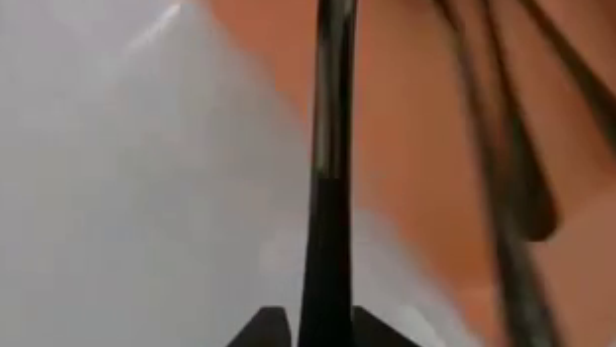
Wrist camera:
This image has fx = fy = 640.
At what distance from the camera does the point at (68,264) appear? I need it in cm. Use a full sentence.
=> Along the camera's viewing axis, the point at (68,264) is 25.2 cm out.
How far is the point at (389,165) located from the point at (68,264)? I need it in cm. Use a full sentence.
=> The actual distance between the point at (389,165) and the point at (68,264) is close to 13.5 cm.
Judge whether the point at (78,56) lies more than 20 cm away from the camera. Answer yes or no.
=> Yes.
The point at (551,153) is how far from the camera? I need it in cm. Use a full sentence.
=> The z-distance from the camera to the point at (551,153) is 25.9 cm.
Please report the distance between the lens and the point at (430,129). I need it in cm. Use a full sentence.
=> In camera coordinates, the point at (430,129) has a depth of 25.4 cm.
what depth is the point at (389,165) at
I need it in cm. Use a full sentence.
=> From the lens, the point at (389,165) is about 25.2 cm away.
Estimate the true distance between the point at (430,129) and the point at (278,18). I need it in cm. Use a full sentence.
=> The direct distance between the point at (430,129) and the point at (278,18) works out to 7.3 cm.
